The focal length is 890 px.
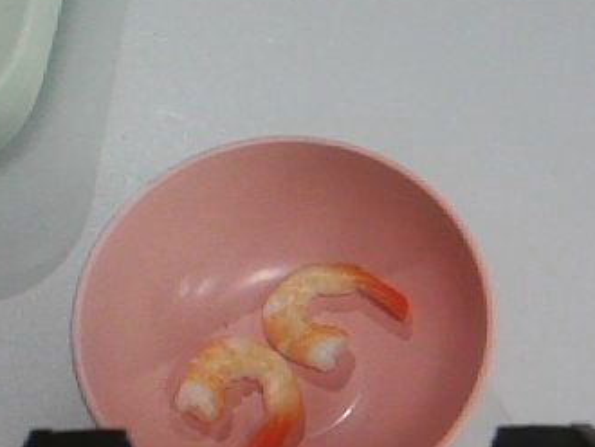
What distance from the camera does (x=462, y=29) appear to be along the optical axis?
429mm

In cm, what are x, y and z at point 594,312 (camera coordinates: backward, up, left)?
(-34.9, -3.5, -11.6)

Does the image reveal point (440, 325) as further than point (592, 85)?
No

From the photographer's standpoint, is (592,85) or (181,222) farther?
(592,85)

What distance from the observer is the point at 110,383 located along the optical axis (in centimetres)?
29.2

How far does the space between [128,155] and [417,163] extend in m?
0.13

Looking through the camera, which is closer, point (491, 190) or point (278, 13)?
point (491, 190)

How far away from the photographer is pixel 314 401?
32.7 centimetres

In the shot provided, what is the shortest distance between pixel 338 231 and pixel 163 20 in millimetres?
159

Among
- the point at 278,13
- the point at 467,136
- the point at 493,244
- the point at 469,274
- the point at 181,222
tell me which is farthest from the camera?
the point at 278,13

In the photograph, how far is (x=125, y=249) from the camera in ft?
1.02

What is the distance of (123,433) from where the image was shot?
108mm

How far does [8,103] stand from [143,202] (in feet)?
0.25

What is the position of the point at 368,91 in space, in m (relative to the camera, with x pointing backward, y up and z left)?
(-0.412, 0.061, -0.033)

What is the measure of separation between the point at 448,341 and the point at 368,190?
63 mm

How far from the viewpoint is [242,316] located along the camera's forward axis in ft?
1.13

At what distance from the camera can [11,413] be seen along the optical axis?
0.34m

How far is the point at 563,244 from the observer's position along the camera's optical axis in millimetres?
366

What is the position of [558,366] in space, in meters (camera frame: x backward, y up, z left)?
(-0.339, -0.055, -0.099)

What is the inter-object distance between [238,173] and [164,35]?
133 millimetres

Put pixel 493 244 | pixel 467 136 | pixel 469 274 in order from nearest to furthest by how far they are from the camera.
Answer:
pixel 469 274 < pixel 493 244 < pixel 467 136

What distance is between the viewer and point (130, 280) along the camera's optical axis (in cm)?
31.4
